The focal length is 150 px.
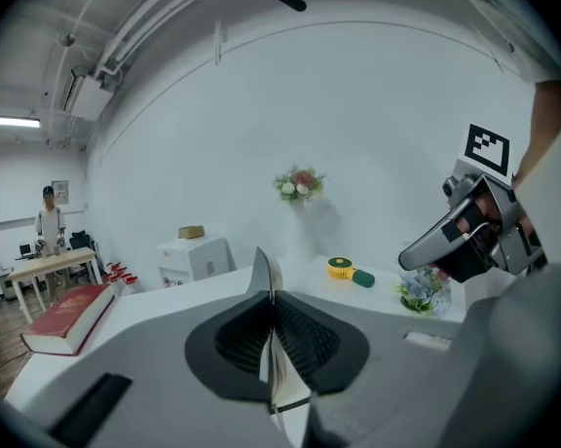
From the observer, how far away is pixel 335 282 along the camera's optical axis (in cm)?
38.2

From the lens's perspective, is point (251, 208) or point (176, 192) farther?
point (176, 192)

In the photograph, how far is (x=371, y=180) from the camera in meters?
0.61

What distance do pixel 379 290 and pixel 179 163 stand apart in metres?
1.27

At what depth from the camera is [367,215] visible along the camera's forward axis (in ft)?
2.09

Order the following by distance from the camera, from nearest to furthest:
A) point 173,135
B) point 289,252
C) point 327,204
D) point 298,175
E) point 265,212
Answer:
point 298,175, point 289,252, point 327,204, point 265,212, point 173,135

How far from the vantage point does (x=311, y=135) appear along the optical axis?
0.65 m

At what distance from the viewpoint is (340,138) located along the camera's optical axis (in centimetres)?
61.5

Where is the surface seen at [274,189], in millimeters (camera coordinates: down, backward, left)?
(-175, -731, 32)

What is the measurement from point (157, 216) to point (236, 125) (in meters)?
0.98

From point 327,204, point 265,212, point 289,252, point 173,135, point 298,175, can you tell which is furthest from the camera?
point 173,135

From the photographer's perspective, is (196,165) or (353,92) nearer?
(353,92)

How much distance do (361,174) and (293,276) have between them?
54.0cm

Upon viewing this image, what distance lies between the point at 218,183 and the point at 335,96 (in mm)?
803

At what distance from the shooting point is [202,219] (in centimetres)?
87.8

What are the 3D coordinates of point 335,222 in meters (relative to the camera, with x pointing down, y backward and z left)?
(-0.006, -0.680, -0.261)

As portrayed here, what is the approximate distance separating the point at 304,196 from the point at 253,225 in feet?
1.25

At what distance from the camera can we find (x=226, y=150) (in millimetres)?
771

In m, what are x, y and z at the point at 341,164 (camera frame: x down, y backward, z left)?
(-0.278, -0.634, -0.287)

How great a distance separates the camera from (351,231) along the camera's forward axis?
0.67 meters

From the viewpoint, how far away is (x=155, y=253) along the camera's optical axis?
62.6 cm

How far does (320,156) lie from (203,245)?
71.4cm

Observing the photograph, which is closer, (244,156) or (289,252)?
(289,252)
